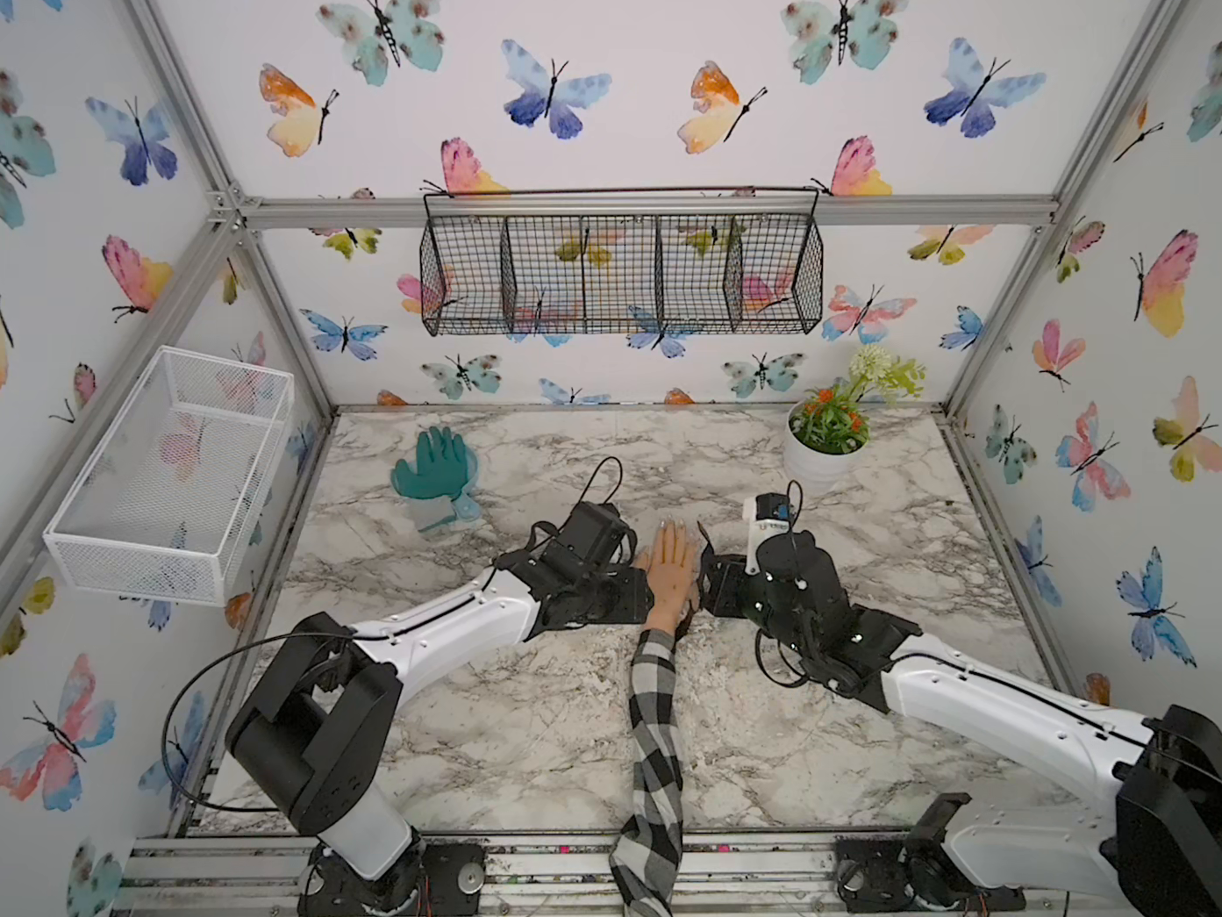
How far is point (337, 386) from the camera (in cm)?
124.2
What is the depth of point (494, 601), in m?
0.584
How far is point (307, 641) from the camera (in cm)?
47.0
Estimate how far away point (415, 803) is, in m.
0.814
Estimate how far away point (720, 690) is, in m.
0.902
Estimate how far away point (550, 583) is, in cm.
64.5
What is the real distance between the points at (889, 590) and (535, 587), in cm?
62.5
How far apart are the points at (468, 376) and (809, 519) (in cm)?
65.6
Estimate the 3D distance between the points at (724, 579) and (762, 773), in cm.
29.2
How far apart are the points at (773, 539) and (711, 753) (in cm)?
34.9
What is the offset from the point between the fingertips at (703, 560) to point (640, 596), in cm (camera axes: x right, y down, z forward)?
-8.2, 3.8, -3.8
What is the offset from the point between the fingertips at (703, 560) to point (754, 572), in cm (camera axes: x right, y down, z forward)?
4.2, 0.0, -9.8
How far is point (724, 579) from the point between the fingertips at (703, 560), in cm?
11.0
